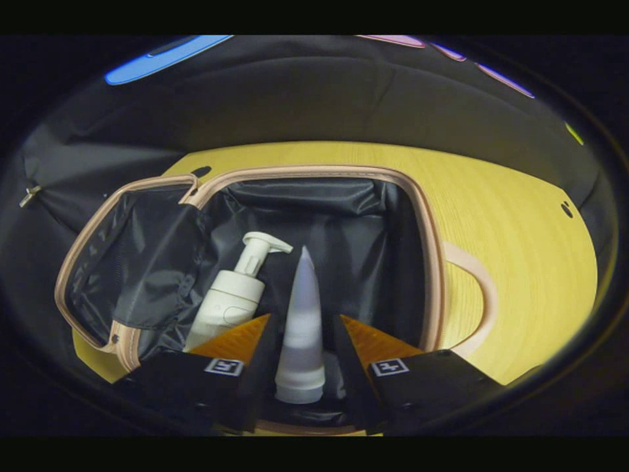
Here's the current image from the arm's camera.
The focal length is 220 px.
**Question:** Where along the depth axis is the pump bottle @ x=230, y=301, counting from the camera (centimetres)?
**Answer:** approx. 15.7 centimeters

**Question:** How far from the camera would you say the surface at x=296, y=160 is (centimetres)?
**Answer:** approx. 34.1 centimeters

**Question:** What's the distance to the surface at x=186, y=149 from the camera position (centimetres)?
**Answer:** approx. 40.7 centimeters

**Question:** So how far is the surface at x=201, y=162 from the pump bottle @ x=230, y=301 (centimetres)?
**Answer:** approx. 38.1 centimeters

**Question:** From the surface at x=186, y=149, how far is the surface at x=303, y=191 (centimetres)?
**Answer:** approx. 40.5 centimeters

